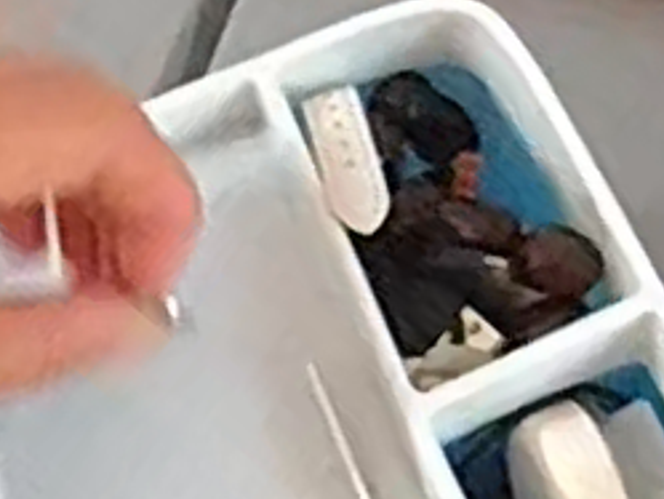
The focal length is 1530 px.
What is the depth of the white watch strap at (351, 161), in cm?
37.2
